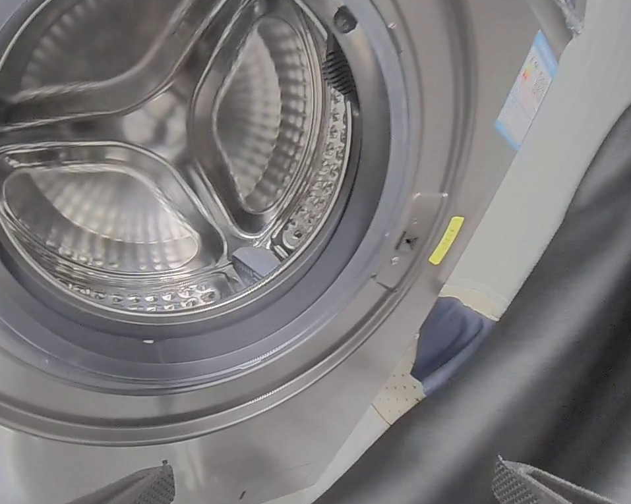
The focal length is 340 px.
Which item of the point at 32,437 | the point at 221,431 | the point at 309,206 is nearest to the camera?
the point at 32,437

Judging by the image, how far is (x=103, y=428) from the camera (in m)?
0.239

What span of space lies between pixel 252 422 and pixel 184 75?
0.429m

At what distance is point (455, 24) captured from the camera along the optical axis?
9.16 inches

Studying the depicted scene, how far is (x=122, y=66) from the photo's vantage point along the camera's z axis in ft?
1.207

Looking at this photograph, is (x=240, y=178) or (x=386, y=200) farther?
(x=240, y=178)

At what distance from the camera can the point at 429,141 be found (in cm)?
28.4

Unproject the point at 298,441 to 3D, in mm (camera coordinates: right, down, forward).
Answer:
(-24, 243, 397)

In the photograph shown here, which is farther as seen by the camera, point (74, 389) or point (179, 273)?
point (179, 273)

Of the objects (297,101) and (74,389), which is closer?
(74,389)

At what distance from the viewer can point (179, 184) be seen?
480 mm

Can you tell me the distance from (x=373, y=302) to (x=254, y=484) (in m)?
0.308

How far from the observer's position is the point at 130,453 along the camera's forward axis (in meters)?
0.261

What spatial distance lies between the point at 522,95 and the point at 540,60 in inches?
1.80

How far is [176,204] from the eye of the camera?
0.495 metres

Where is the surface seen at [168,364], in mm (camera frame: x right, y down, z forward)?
(-120, 89, 256)

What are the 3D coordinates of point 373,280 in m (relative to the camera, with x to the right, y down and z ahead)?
(0.056, 0.028, 0.328)

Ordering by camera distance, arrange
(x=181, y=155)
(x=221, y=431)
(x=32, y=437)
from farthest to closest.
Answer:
(x=181, y=155)
(x=221, y=431)
(x=32, y=437)

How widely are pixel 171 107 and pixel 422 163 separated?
331 millimetres

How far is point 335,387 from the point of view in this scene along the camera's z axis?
1.235ft

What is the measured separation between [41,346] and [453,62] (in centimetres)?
37.2

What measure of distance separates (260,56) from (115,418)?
1.604 ft

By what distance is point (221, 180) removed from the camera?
513mm
